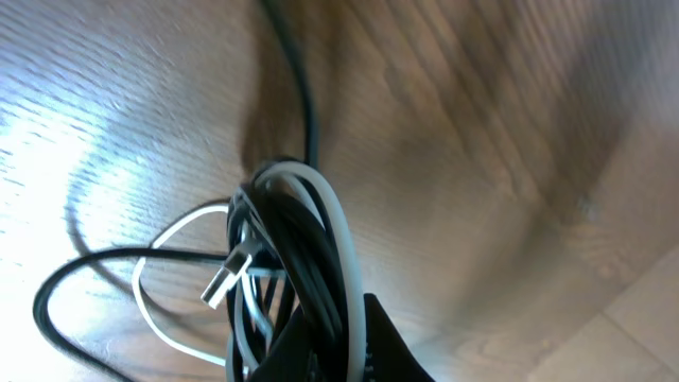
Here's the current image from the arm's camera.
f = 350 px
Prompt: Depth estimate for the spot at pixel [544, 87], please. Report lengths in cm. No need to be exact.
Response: Roughly 24 cm

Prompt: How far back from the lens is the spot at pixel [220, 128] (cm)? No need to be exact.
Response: Roughly 16 cm

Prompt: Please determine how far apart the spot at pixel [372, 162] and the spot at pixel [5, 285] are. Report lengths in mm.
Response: Roughly 196 mm

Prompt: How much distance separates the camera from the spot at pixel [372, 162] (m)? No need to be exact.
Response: Roughly 0.22 m

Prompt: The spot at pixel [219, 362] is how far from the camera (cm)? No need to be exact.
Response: Roughly 26 cm

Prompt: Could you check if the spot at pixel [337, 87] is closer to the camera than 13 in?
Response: Yep

